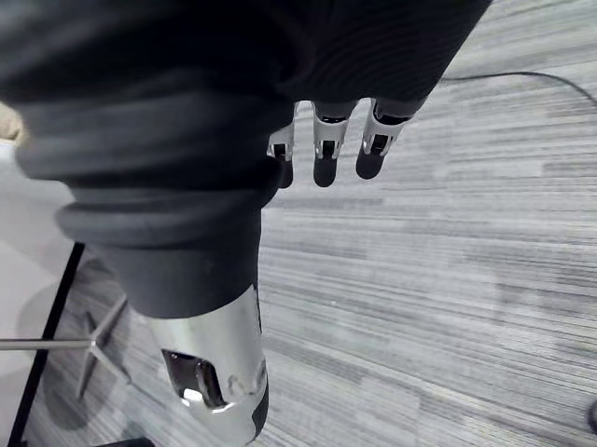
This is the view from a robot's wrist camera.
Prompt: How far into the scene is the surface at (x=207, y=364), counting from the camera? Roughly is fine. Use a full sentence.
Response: Looking through the camera, the surface at (x=207, y=364) is about 6 centimetres away.

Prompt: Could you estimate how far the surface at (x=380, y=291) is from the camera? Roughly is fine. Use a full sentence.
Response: As far as I can tell, the surface at (x=380, y=291) is 60 centimetres from the camera.

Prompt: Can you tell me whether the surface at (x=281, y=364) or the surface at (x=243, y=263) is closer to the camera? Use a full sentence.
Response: Between the surface at (x=281, y=364) and the surface at (x=243, y=263), the lens is nearest to the surface at (x=243, y=263).

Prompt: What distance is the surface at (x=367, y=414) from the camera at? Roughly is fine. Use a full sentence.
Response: The range from the camera to the surface at (x=367, y=414) is 55 centimetres.

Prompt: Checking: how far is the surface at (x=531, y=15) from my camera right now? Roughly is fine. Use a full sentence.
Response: Seen from the camera, the surface at (x=531, y=15) lies at a depth of 58 centimetres.

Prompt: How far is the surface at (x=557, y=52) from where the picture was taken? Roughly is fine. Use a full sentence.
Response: Seen from the camera, the surface at (x=557, y=52) lies at a depth of 53 centimetres.

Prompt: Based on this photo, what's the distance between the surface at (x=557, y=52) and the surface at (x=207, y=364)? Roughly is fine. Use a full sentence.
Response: Between the surface at (x=557, y=52) and the surface at (x=207, y=364), the distance is 81 centimetres.

